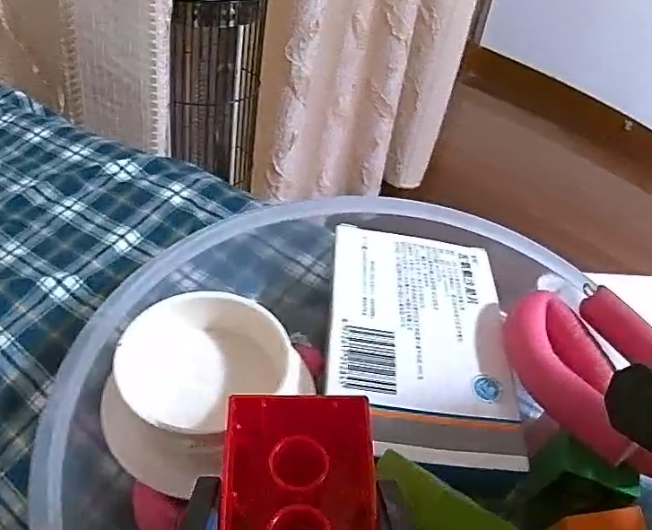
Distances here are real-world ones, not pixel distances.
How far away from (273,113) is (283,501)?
767 millimetres

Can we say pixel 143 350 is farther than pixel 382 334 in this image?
No

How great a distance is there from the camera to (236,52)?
1.763 feet

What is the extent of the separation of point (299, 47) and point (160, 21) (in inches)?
14.18

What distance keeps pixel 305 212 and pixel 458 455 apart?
0.112 meters

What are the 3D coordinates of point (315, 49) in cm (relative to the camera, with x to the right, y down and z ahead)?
(-1.2, -31.4, 76.2)

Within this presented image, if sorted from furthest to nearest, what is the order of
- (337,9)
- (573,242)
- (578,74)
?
(578,74), (573,242), (337,9)

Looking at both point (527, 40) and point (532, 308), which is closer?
point (532, 308)

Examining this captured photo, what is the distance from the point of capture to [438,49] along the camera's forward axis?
120.8cm

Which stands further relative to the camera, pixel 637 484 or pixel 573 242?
pixel 573 242

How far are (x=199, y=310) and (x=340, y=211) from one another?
0.081m

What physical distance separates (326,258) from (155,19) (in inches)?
12.02

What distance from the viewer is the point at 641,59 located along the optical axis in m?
1.943

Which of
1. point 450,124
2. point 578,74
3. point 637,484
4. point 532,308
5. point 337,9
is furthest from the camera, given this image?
point 578,74

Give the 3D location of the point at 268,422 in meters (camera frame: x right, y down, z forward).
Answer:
(-0.012, 0.034, 0.115)

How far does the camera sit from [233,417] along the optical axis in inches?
4.48

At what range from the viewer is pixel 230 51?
53.2 centimetres

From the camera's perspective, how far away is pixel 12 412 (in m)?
0.169

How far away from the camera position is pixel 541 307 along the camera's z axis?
18.2 centimetres

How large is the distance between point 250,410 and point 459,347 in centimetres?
8.8

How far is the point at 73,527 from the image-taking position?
120mm

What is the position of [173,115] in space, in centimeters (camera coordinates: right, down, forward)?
(-15.3, -15.7, 54.0)

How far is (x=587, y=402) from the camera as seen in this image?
14.8cm
